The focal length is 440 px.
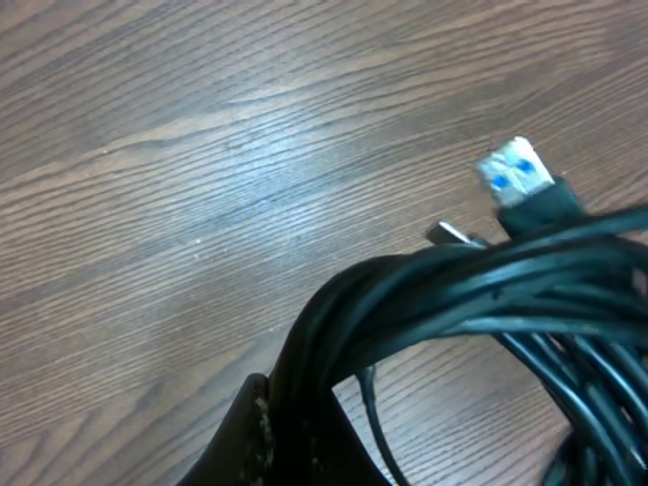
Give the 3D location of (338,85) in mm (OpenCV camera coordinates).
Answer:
(10, -116, 324)

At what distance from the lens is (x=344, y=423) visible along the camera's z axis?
0.234 feet

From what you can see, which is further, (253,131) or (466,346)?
(466,346)

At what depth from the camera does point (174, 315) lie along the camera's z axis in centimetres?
29.6

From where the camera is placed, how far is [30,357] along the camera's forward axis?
0.907 ft

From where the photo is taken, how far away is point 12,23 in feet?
0.922

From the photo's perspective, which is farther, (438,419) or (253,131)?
(438,419)

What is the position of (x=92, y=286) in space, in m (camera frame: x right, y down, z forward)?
(-0.156, 0.030, 0.285)

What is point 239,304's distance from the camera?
0.305 meters

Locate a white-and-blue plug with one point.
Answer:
(521,177)

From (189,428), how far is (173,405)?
20 millimetres

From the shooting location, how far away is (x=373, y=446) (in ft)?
1.057

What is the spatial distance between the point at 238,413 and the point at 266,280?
9.31 inches

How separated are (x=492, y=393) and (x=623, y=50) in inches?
11.74

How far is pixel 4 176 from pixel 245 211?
0.161m

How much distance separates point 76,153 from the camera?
286mm

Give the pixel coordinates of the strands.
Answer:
[498, 276]

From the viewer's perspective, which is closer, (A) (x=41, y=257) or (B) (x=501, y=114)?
(A) (x=41, y=257)

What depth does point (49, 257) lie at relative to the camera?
0.921 ft
